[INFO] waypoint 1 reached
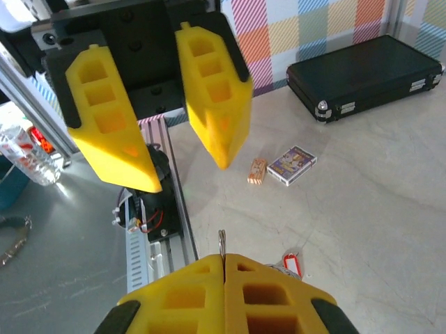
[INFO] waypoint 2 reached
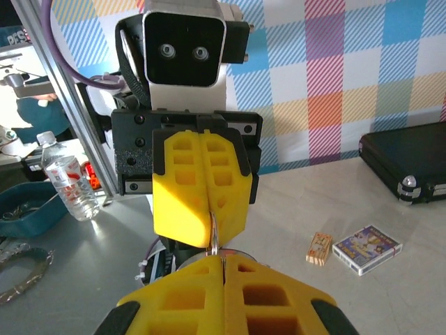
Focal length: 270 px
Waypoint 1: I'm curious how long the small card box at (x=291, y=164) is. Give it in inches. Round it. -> It comes to about 4 inches.
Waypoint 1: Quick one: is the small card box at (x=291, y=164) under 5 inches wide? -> yes
